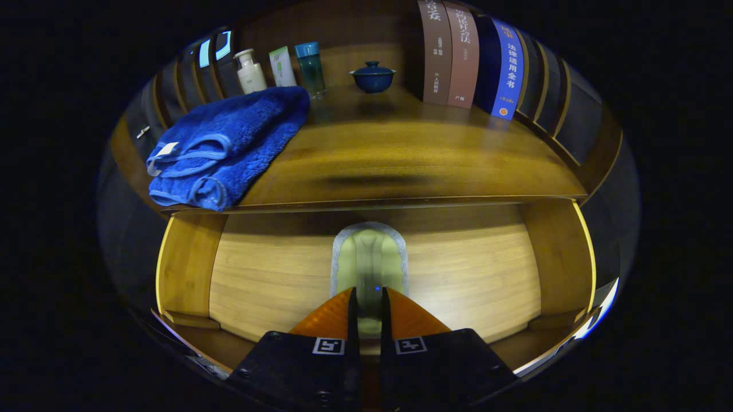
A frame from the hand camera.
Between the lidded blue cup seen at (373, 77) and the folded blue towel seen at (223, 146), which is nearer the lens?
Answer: folded blue towel
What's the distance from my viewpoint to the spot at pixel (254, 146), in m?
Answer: 0.126
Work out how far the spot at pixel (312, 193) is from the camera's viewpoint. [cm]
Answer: 12.3
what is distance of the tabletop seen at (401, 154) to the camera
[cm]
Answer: 14.4
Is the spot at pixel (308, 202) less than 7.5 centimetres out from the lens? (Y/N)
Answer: N
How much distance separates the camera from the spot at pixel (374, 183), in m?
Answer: 0.125
